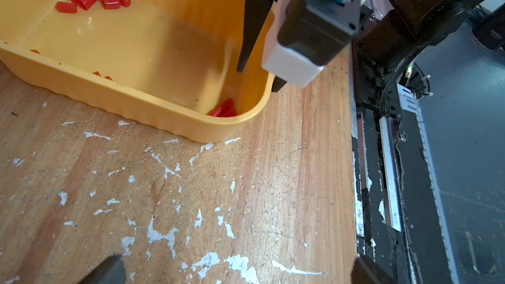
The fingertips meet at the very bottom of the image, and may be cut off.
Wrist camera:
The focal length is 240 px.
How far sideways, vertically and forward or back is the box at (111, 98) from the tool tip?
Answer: left 101 millimeters / up 21 millimeters / forward 123 millimeters
